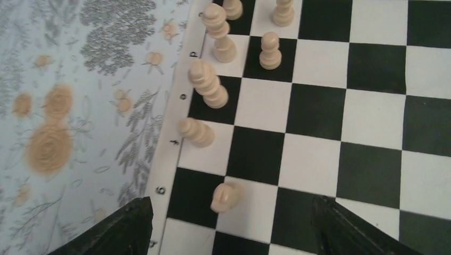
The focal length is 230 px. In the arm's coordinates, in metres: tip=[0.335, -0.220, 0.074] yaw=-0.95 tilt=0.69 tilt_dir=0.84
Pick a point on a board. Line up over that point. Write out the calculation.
Board: pixel (319, 133)
Going straight down, the gripper lands at: (247, 198)
Offset right in the picture ≈ 0.050 m
Offset up in the picture ≈ 0.043 m
Picture right, in the arm's axes = (cos(yaw), sin(yaw)) = (cos(-0.95), sin(-0.95)) = (0.582, -0.813)
Picture up, in the arm's axes = (-sin(yaw), cos(yaw)) = (0.813, 0.582)
Move = offset right × picture right + offset up × picture up = 0.050 × (0.582, -0.813) + 0.043 × (0.813, 0.582) = (0.064, -0.016) m
Goal = tip + move = (0.335, -0.220) + (0.064, -0.016) = (0.399, -0.236) m
Length of the move = √(0.064² + (-0.016)²) = 0.066 m
Already lined up (within 0.02 m)? 0.066 ≥ 0.02, so no
